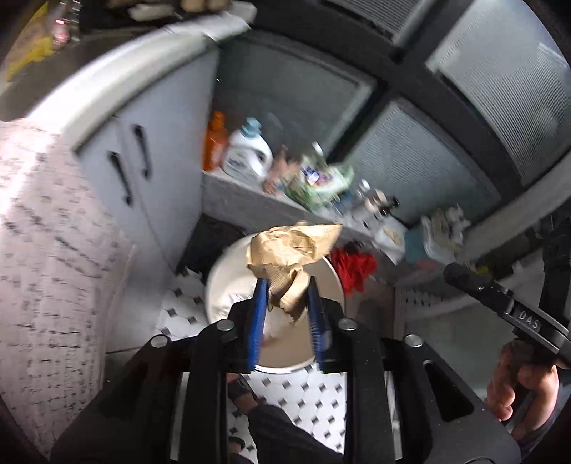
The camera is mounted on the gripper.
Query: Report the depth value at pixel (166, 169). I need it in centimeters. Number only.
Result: 43.6
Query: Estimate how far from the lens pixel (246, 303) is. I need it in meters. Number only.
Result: 0.095
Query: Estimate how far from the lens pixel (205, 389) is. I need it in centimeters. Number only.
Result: 4.6
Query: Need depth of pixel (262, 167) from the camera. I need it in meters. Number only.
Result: 0.774
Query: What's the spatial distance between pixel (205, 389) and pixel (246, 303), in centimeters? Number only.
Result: 5.0
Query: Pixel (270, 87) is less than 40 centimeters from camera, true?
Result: Nope.
